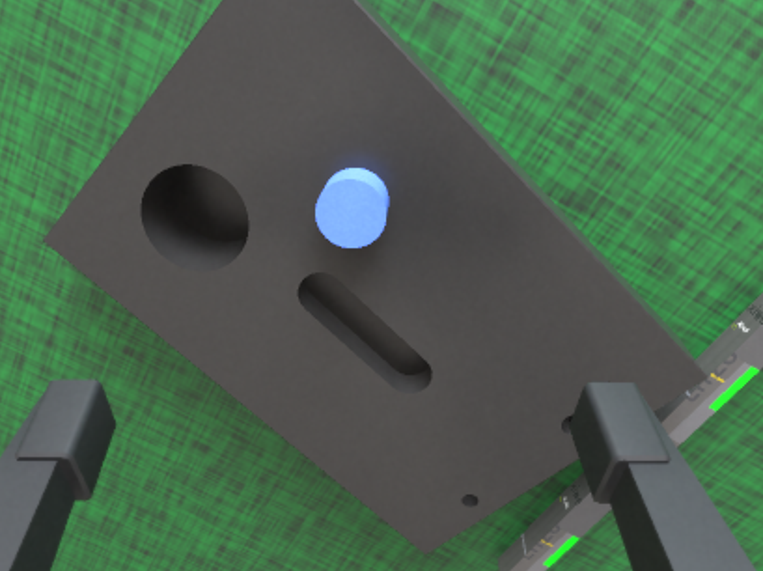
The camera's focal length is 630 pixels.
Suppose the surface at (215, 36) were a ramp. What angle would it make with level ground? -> 0°
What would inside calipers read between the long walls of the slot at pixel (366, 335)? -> 1.1 centimetres
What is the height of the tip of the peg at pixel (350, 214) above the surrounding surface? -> 1.0 centimetres
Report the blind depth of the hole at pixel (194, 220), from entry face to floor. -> 2.1 centimetres
